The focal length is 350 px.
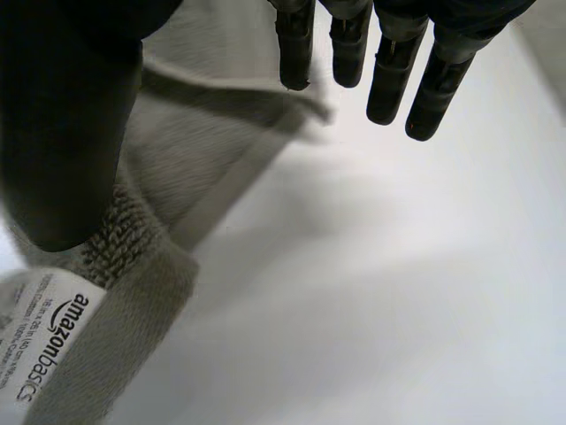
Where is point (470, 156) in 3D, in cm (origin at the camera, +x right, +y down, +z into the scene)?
(23.3, -6.5, 42.3)

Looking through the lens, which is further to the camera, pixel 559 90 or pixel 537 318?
pixel 559 90

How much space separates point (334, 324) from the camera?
28.2cm

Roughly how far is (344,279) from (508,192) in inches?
11.00

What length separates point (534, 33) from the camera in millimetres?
600

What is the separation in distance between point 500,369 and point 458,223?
0.143 m

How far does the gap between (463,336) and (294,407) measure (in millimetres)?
175

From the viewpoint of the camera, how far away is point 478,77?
0.510 m

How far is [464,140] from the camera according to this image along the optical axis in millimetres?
431

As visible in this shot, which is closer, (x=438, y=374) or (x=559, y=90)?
(x=438, y=374)

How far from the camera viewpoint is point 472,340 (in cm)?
32.1

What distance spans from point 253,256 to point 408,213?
16.6 centimetres

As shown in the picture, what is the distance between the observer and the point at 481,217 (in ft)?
1.271

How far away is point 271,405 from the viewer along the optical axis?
24.7 centimetres

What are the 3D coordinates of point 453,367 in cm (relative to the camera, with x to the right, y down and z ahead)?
(15.3, 13.9, 30.5)

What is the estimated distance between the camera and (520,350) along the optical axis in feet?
1.111

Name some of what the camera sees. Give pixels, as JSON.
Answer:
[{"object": "label", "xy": [44, 345]}]
